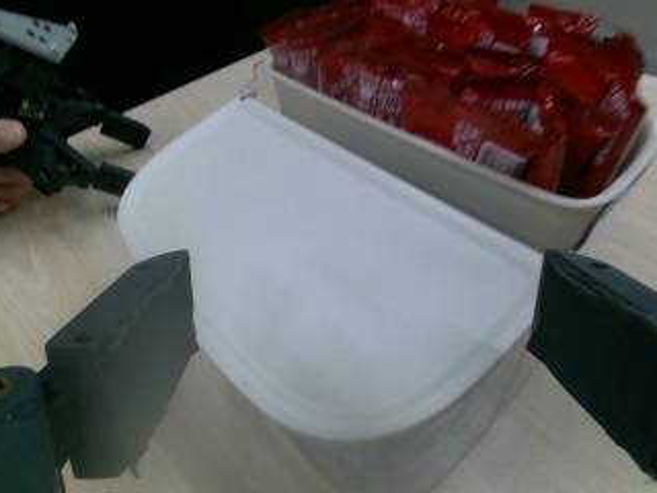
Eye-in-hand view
Is the lid @ (331, 278) at a shallower depth than point (358, 432)?
[a] No [b] Yes
[a]
Work out which of point (204, 167) and the sachets @ (465, 83) is closer to the camera.
[a] point (204, 167) [b] the sachets @ (465, 83)
[b]
Which is nearer to the camera, would you say: point (3, 270) or point (155, 118)?
[a] point (155, 118) [b] point (3, 270)
[b]
which of point (23, 202) and point (341, 81) does the camera see from farther away
[a] point (341, 81) [b] point (23, 202)
[b]
Please give distance of point (155, 118) from the sachets @ (465, 83).
[a] 0.76 meters [b] 0.41 meters
[b]
Checking: how far is point (536, 124) from my camera right now?
[a] 0.08 meters [b] 0.13 meters
[b]
